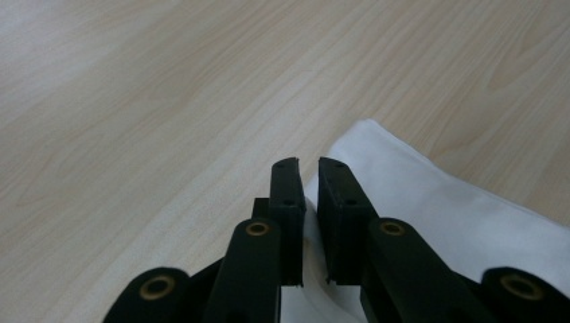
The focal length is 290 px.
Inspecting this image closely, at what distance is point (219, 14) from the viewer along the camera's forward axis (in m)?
0.229

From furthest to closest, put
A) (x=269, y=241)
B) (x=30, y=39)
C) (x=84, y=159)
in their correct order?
(x=30, y=39) > (x=84, y=159) > (x=269, y=241)

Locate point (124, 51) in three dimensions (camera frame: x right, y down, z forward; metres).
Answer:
(-0.118, -0.080, 0.212)

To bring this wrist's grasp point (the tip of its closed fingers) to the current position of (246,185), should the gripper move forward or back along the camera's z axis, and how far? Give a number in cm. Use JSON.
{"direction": "forward", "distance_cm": 7.7}

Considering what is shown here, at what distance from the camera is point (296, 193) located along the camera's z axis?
8.5 centimetres

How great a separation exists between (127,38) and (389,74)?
20.0 cm

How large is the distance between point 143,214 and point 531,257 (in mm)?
251

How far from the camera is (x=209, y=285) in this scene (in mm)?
64

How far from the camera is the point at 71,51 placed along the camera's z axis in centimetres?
20.9

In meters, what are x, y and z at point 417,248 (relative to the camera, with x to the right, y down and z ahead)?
(0.029, 0.019, 0.064)

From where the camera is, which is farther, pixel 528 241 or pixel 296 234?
pixel 528 241

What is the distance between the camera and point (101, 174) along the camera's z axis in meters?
0.185

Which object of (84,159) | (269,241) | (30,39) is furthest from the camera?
(30,39)

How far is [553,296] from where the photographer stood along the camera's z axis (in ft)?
0.173

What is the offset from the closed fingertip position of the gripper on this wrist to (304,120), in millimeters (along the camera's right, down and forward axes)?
(4, -37, 94)

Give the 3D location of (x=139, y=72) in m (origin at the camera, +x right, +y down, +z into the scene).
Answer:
(-0.105, -0.064, 0.208)

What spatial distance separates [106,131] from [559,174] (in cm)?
32.0

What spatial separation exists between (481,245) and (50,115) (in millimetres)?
298

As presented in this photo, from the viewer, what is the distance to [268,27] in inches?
9.02

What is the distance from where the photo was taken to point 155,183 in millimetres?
186

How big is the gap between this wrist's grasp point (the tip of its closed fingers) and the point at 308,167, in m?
0.083

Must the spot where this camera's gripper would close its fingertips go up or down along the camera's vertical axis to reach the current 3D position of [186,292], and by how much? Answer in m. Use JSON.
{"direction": "down", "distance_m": 0.018}

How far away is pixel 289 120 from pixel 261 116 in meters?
0.020

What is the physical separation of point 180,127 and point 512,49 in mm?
275

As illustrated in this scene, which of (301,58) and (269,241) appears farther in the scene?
(301,58)

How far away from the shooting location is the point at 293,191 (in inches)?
3.36

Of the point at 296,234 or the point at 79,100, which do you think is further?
the point at 79,100
